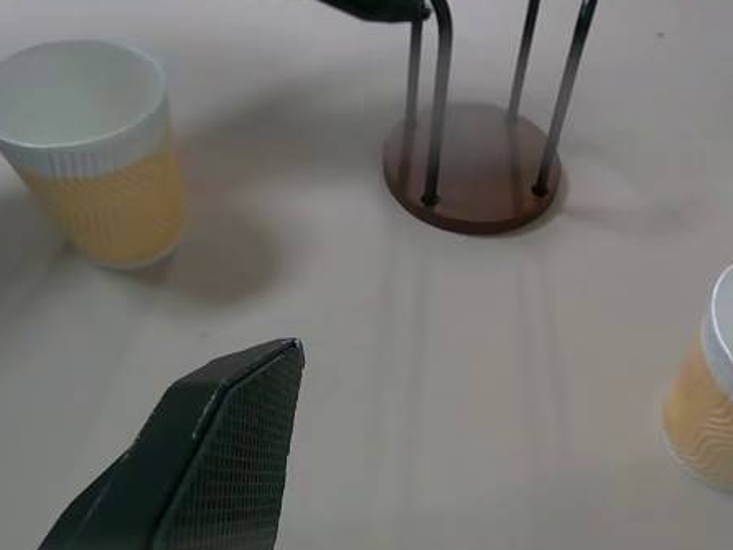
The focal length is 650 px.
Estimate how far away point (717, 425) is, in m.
0.250
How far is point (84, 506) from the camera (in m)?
0.061
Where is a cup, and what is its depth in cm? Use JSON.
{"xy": [112, 145], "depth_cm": 25.6}
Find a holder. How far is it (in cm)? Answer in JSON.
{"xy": [490, 195], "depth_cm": 36.0}
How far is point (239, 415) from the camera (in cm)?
7.6
